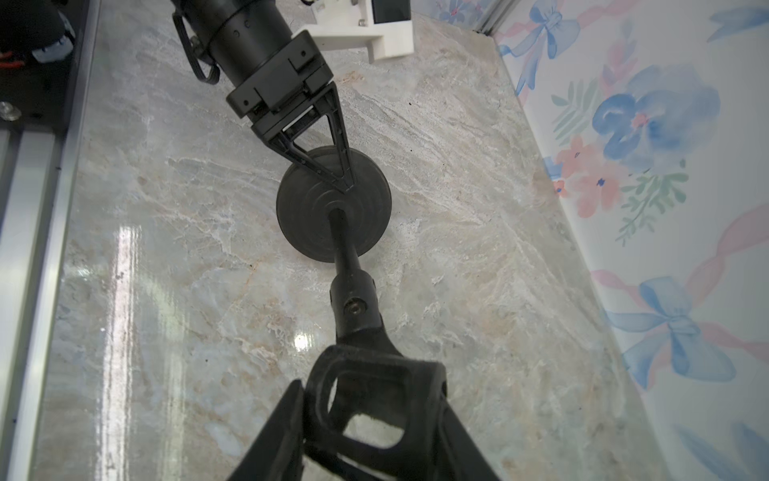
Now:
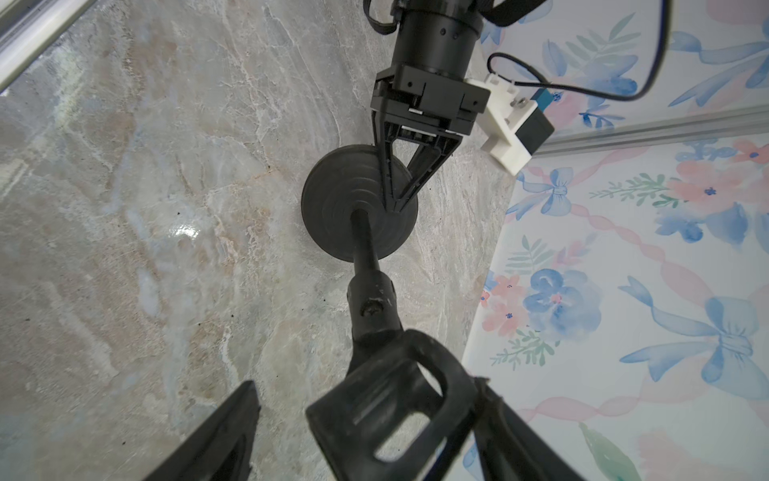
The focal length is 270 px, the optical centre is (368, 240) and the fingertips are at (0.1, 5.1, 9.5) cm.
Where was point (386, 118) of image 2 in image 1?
[267, 137]
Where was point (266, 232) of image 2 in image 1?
[285, 316]
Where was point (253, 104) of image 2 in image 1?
[206, 232]
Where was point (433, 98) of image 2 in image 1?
[272, 89]
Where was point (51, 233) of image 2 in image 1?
[131, 447]
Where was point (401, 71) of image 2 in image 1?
[233, 100]
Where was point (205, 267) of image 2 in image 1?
[255, 384]
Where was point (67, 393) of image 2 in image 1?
out of view
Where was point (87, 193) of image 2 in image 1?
[135, 400]
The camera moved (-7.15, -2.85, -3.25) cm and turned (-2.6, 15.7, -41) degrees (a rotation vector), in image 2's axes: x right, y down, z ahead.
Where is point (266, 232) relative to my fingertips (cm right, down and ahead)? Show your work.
In image 1: (285, 316)
Lens distortion: small
Without the rotation = (285, 316) rotated by (2.6, -15.7, 41) degrees = (170, 203)
Parallax in x = 170 - 266 = -96 px
Pixels from centre = 170 - 368 = -198 px
Depth = (focal length * move right - pixels from centre * move ahead) / parallax = (270 * (-7.15) - (-198) * (-3.25)) / (-96) = (-1930.5 - 643.5) / (-96) = -2574 / (-96) = 26.8 cm
Right of the camera = (x - centre x) * depth / focal length = (266 - 368) * 26.8 / 270 = -10.1 cm
Down from the camera = (y - centre y) * depth / focal length = (232 - 240) * 26.8 / 270 = -0.8 cm
Offset = (right, down, depth) - fingertips = (-10.1, -0.8, 26.8) - (0.1, 5.1, 9.5) = (-10.2, -5.9, 17.3) cm
Between the fingers? no
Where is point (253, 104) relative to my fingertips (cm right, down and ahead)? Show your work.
In image 1: (206, 232)
Lens distortion: small
Without the rotation = (206, 232) rotated by (2.6, -15.7, 41) degrees = (152, 59)
Parallax in x = 152 - 253 = -101 px
Pixels from centre = 152 - 368 = -216 px
Depth = (focal length * move right - pixels from centre * move ahead) / parallax = (270 * (-7.15) - (-216) * (-3.25)) / (-101) = (-1930.5 - 702) / (-101) = -2632.5 / (-101) = 26.1 cm
Right of the camera: about -11.0 cm
Down from the camera: about -12.3 cm
Offset = (right, down, depth) - fingertips = (-11.0, -12.3, 26.1) - (0.1, 5.1, 9.5) = (-11.1, -17.4, 16.6) cm
Between the fingers? no
